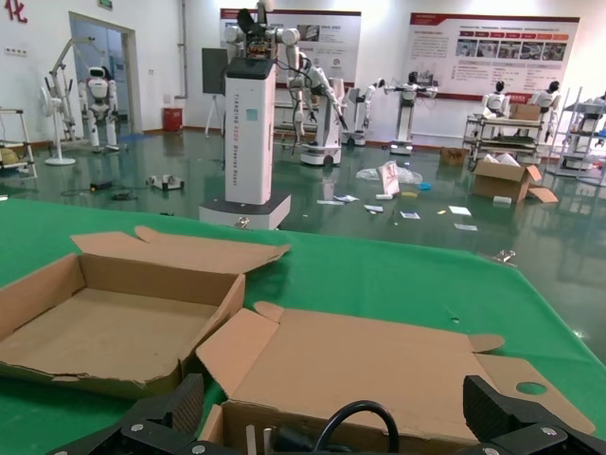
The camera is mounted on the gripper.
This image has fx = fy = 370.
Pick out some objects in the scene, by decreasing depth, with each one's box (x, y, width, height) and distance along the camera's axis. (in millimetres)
red box: [163, 108, 20, 24], 6920 mm
white humanoid robot: [344, 79, 41, 67], 6592 mm
wall poster: [220, 9, 141, 76], 6345 mm
white humanoid robot: [385, 72, 52, 83], 6151 mm
wall poster: [405, 13, 174, 89], 6049 mm
white humanoid robot: [290, 53, 57, 113], 5749 mm
white humanoid robot: [473, 81, 37, 56], 5630 mm
white humanoid robot: [79, 67, 40, 85], 5448 mm
metal shelf rack: [545, 87, 61, 99], 5425 mm
white humanoid robot: [522, 81, 39, 64], 5328 mm
clear plastic bag: [356, 167, 66, 18], 4891 mm
white standing fan: [40, 86, 36, 80], 4853 mm
open cardboard box: [472, 160, 86, 43], 4512 mm
white mobile robot: [200, 0, 104, 229], 2408 mm
open cardboard box: [0, 227, 289, 171], 475 mm
open cardboard box: [196, 302, 399, 152], 355 mm
black cable: [312, 400, 88, 53], 250 mm

